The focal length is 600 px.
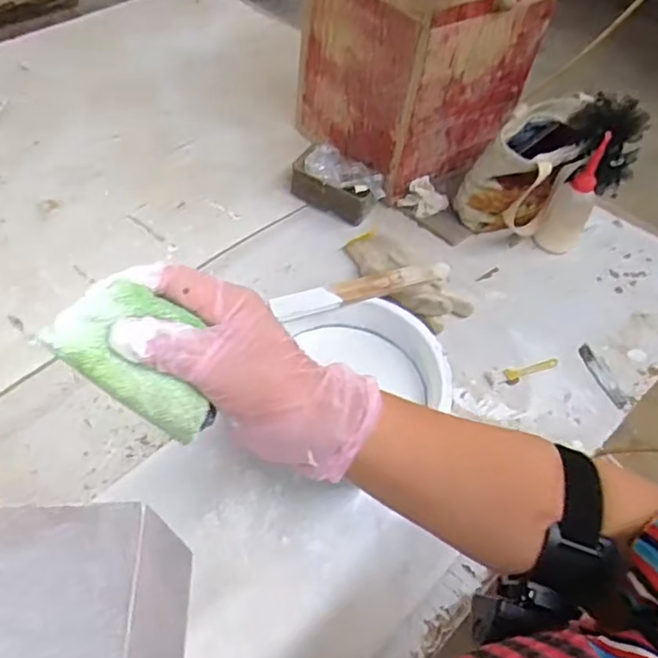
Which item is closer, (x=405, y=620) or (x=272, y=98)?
(x=405, y=620)

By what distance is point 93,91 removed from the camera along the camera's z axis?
1065mm

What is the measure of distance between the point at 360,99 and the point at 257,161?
0.602 ft

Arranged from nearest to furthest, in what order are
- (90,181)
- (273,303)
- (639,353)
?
(273,303), (639,353), (90,181)

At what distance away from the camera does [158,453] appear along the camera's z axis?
645 millimetres

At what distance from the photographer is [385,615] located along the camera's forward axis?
0.559 meters

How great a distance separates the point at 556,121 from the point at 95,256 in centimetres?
67.4

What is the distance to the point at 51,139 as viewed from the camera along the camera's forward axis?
0.965m

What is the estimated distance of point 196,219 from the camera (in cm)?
86.3

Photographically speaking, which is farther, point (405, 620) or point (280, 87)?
point (280, 87)

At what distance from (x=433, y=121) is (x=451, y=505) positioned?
2.147 ft

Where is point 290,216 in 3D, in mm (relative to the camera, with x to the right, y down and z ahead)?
(-58, -168, 892)

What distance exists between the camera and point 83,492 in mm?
622

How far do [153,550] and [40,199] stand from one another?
75.7cm

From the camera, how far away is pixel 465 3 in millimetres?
722

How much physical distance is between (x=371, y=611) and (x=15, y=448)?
0.406 metres

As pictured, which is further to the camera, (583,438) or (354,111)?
(354,111)

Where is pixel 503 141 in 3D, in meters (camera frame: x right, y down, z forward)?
(0.228, -0.245, 0.794)

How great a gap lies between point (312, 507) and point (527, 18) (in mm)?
703

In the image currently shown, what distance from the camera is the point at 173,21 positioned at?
1.264 m

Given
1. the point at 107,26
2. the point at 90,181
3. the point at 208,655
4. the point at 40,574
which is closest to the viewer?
the point at 40,574

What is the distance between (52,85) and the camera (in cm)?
106.5

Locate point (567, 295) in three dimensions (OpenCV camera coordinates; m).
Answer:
(0.335, -0.047, 0.851)
